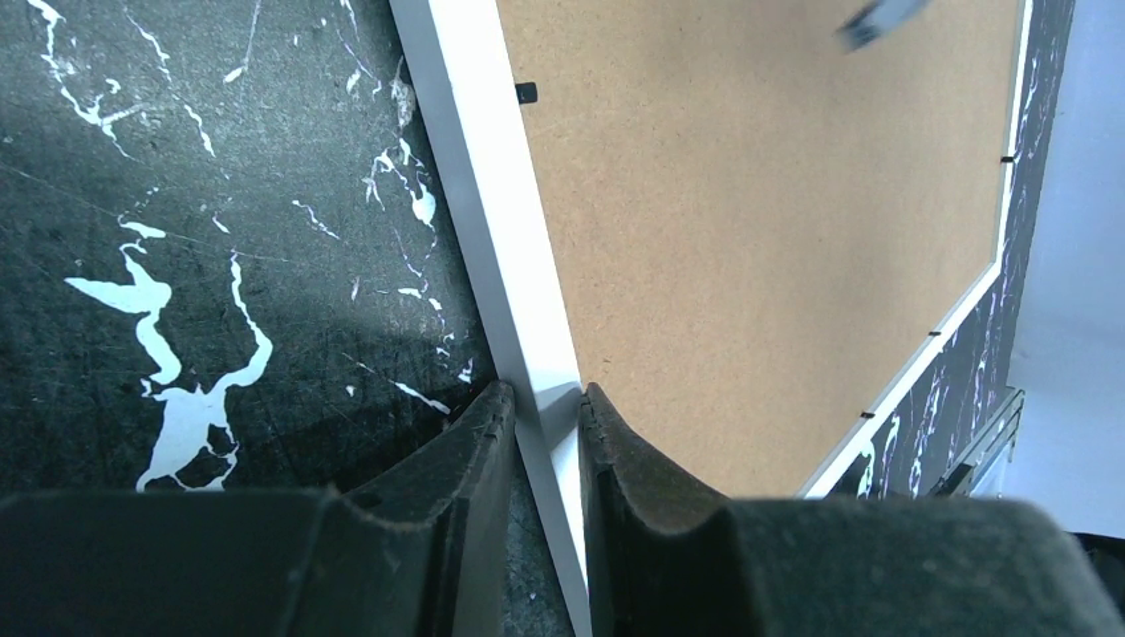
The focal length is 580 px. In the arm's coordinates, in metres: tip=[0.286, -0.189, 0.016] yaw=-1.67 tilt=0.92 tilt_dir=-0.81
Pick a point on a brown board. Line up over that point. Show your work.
Brown board: pixel (767, 169)
Going straight down, the gripper lands at: (543, 392)
Error right in the image ≈ 0.100 m
Error up in the image ≈ 0.059 m
Image right, in the arm's axes = (cos(yaw), sin(yaw)) = (cos(-1.67), sin(-1.67)) = (-0.099, -0.995)
Image up, in the arm's axes = (-sin(yaw), cos(yaw)) = (0.995, -0.099)
Move = error right × image right + error up × image up = 0.100 × (-0.099, -0.995) + 0.059 × (0.995, -0.099) = (0.049, -0.105) m
Target = tip + move = (0.286, -0.189) + (0.049, -0.105) = (0.335, -0.294) m
Length of the move = √(0.049² + (-0.105)²) = 0.116 m
Already lined up (within 0.02 m)? 0.116 ≥ 0.02, so no
